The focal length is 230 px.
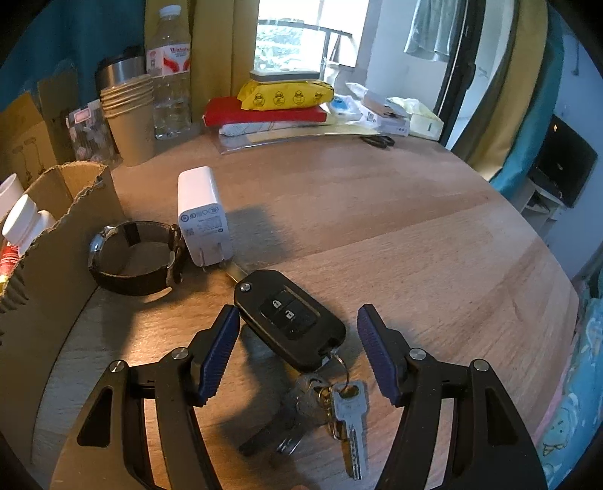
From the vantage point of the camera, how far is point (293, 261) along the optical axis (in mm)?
164

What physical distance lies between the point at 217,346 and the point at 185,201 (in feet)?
0.28

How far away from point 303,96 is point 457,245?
277mm

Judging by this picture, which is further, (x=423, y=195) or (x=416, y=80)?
(x=416, y=80)

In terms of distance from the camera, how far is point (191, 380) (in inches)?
2.53

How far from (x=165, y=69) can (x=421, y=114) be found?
0.44 m

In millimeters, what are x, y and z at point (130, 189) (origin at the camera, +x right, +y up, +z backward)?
(-189, 65, -208)

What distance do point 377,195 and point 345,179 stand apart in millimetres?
39

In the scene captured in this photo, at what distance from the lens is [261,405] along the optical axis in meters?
0.10

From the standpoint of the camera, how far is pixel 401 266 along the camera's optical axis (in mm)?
168

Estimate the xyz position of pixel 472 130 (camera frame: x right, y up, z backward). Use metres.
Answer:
(0.689, 0.460, -0.641)

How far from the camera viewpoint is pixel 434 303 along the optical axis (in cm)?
14.7

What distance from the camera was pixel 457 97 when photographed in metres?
0.61

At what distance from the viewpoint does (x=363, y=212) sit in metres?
0.21

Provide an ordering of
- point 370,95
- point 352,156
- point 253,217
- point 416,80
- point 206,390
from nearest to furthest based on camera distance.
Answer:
point 206,390 → point 253,217 → point 352,156 → point 370,95 → point 416,80

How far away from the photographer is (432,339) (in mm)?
128

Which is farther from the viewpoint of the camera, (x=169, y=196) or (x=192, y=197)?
(x=169, y=196)
